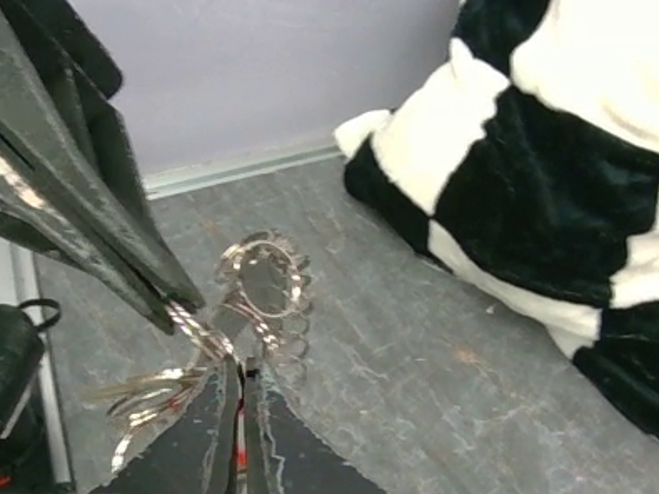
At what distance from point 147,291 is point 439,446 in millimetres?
440

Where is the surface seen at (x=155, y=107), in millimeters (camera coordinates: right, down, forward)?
(-181, -144, 740)

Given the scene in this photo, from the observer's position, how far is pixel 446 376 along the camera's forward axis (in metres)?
0.604

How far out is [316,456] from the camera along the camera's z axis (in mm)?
93

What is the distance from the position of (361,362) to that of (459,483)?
12.4 centimetres

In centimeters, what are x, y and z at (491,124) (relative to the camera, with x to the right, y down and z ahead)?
(12.3, -9.4, 58.5)

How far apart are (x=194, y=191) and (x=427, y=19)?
1.013 feet

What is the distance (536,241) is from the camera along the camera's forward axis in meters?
0.556

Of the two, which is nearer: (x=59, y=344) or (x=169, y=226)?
(x=59, y=344)

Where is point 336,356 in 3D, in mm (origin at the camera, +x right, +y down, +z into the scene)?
(4, 92, 609)

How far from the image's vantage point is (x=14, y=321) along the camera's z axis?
449 mm

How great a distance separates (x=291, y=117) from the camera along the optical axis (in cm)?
81.9

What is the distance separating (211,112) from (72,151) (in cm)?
63.0

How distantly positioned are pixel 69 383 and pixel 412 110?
14.89 inches

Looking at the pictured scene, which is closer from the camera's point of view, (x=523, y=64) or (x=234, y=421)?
(x=234, y=421)

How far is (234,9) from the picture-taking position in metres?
0.696

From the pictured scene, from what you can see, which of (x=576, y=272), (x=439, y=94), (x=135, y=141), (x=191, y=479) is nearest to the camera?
(x=191, y=479)

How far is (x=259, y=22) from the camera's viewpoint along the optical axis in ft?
2.352

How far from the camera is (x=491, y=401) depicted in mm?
591

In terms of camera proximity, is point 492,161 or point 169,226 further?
point 169,226

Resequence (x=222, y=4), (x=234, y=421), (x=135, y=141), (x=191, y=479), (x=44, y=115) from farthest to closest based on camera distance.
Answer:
1. (x=135, y=141)
2. (x=222, y=4)
3. (x=44, y=115)
4. (x=234, y=421)
5. (x=191, y=479)

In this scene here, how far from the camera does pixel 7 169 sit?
0.504 ft

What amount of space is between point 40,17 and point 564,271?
0.454 metres
